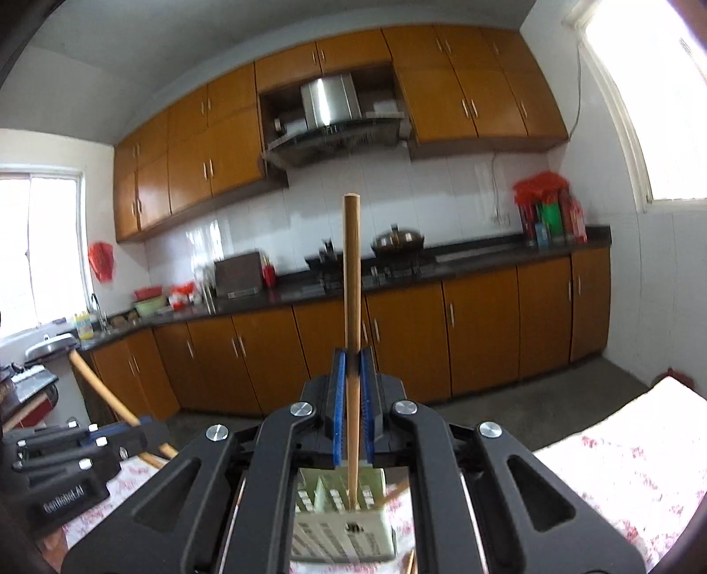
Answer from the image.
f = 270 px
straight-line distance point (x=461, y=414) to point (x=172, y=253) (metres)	2.49
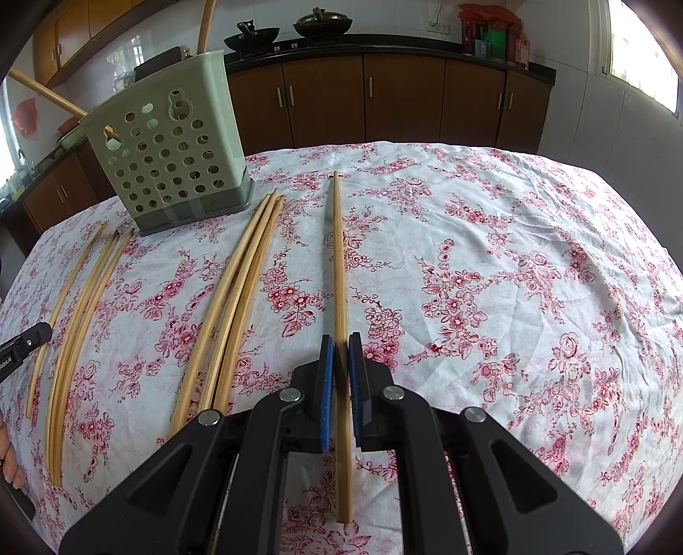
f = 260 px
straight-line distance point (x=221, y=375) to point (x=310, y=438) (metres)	0.07
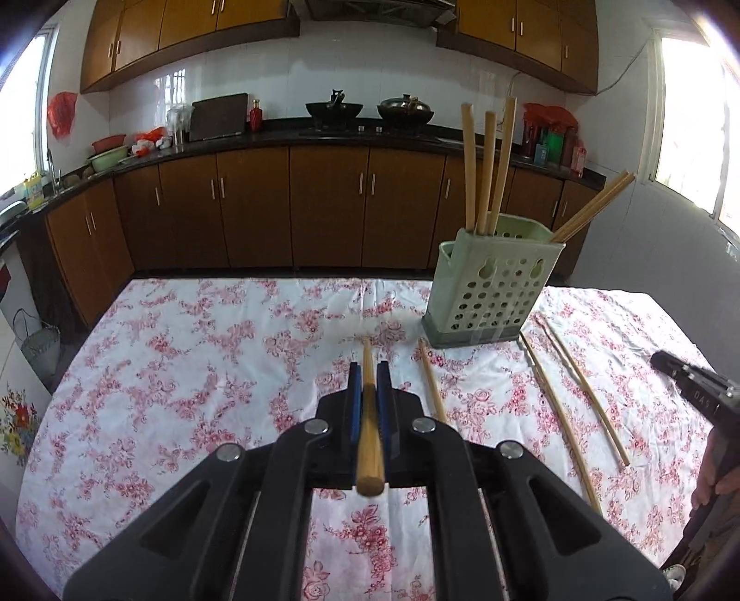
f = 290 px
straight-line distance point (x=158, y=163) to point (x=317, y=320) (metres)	1.46
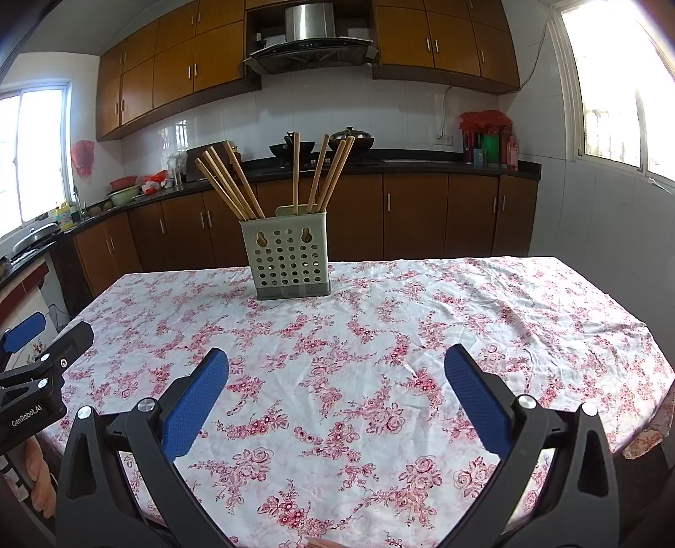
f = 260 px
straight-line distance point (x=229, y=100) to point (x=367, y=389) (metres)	2.26
